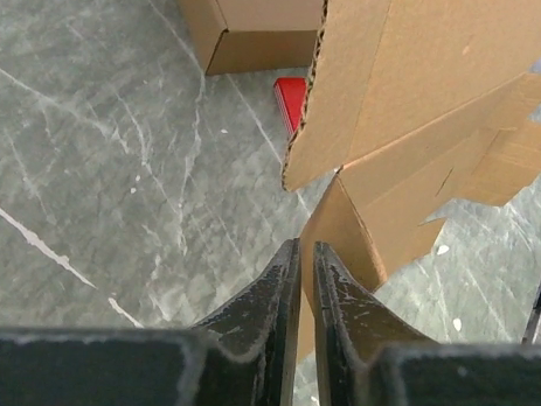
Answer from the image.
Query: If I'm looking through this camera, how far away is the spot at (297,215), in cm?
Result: That's 39.1 centimeters.
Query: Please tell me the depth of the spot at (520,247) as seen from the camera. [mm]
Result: The depth is 477 millimeters.
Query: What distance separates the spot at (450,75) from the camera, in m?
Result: Depth: 0.165 meters.
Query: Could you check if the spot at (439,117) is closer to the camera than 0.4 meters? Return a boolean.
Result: true
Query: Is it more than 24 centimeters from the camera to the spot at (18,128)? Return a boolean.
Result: true
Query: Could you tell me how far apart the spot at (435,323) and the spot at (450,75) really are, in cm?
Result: It's about 29.6 centimeters.
